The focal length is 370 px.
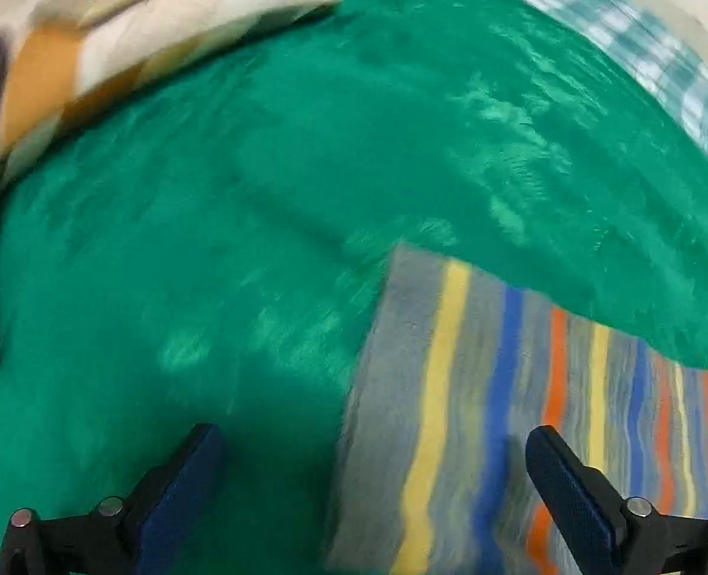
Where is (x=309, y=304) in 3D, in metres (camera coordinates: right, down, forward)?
(-0.015, 0.006, 0.123)

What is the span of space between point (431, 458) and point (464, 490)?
1.6 centimetres

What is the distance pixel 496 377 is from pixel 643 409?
0.092 m

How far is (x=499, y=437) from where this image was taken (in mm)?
111

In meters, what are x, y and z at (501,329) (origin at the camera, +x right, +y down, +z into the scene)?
(0.056, 0.015, 0.130)

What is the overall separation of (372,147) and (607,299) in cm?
13.9

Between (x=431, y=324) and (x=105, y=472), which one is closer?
(x=105, y=472)

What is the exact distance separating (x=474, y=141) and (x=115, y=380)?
7.76 inches

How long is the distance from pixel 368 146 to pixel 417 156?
23mm

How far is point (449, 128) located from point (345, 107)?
0.057 m

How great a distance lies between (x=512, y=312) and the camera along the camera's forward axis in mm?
135

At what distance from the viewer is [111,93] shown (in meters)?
0.142

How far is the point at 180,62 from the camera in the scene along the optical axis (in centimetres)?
16.7

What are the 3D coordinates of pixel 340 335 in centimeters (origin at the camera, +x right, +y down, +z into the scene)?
(-0.5, 1.6, 11.9)

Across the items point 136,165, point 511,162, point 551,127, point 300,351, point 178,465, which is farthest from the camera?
point 551,127

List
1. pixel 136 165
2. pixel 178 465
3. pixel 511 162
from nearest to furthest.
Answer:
1. pixel 178 465
2. pixel 136 165
3. pixel 511 162

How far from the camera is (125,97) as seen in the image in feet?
0.504

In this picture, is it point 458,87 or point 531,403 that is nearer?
point 531,403

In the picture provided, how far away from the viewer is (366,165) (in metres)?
0.156

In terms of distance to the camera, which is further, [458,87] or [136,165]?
[458,87]

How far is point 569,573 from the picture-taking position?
88 mm

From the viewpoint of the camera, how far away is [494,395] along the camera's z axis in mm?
118

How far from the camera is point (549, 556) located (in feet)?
0.300
